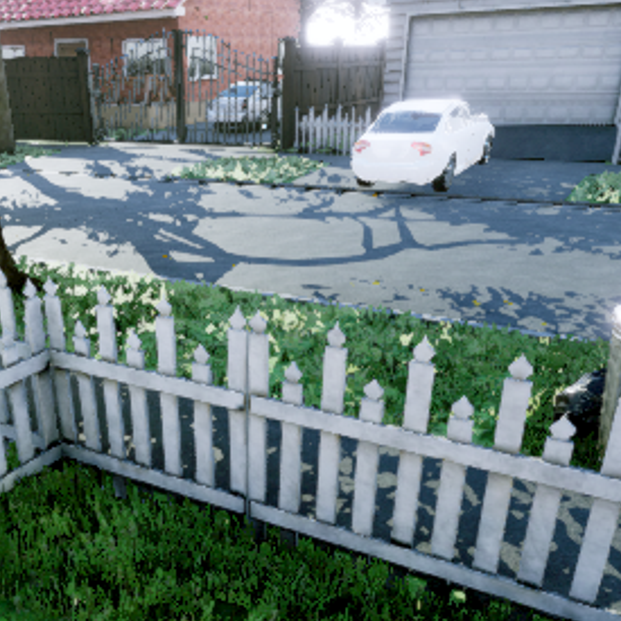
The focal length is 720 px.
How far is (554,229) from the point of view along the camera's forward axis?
1159cm

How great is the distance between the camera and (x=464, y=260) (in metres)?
9.78

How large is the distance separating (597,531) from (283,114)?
17950mm

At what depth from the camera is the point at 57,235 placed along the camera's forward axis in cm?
1115

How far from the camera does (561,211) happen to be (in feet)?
42.6

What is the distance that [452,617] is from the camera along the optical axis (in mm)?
3017

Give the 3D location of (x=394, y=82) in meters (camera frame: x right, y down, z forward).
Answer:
(1.94, -5.63, 20.40)

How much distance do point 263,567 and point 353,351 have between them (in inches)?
121

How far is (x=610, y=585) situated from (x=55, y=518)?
8.85 feet

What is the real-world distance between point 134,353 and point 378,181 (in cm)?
1268

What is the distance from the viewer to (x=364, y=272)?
9.24m

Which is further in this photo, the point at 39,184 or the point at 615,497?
the point at 39,184

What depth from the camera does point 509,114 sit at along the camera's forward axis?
19588 millimetres

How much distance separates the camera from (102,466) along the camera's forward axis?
12.9 ft

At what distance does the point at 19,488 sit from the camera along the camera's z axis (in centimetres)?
362

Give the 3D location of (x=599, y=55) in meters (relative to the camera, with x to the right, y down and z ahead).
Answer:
(6.23, -5.43, 18.54)

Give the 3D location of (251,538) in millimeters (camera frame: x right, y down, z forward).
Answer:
(-284, 1098, 3327)

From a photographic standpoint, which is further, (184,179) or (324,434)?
(184,179)

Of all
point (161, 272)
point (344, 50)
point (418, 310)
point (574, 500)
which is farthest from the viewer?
point (344, 50)

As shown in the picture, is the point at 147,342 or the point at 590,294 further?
the point at 590,294

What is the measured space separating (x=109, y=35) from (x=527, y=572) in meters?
28.6

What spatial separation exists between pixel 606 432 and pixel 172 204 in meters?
10.5

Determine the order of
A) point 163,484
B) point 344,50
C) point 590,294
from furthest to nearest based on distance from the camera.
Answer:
point 344,50 > point 590,294 > point 163,484
